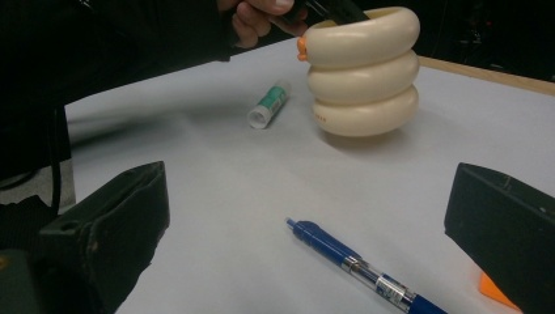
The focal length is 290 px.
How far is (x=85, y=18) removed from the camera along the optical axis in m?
0.262

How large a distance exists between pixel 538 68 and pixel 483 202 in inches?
75.43

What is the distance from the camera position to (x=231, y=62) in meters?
0.574

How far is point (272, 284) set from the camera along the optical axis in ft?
0.594

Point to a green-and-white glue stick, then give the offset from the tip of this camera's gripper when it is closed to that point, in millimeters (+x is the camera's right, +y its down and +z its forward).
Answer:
(270, 104), offset (-17, -70, 233)

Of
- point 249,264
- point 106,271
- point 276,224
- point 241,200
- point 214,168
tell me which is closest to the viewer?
point 106,271

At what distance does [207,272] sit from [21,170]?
1.539 meters

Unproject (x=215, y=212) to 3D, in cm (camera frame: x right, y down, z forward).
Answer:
(-5.1, 4.7, 23.8)

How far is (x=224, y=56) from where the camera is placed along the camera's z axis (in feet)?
1.017

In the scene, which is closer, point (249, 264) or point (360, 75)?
point (249, 264)

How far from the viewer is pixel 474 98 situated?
0.350 meters

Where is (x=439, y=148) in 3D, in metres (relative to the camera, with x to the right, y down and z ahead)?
(0.159, -0.008, 0.278)

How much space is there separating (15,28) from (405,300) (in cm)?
36.2

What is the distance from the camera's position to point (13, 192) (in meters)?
1.224

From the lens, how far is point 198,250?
208 millimetres

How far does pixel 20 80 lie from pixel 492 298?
410 mm

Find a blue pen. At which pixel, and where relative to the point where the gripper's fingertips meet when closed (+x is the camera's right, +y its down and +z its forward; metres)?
(354, 261), offset (0.039, 0.059, 0.065)

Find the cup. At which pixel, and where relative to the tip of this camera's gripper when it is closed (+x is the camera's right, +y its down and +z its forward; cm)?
(363, 72), offset (6.1, -7.5, 11.9)

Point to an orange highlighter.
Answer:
(494, 291)

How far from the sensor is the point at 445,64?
501 mm

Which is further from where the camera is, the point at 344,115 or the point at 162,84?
the point at 162,84
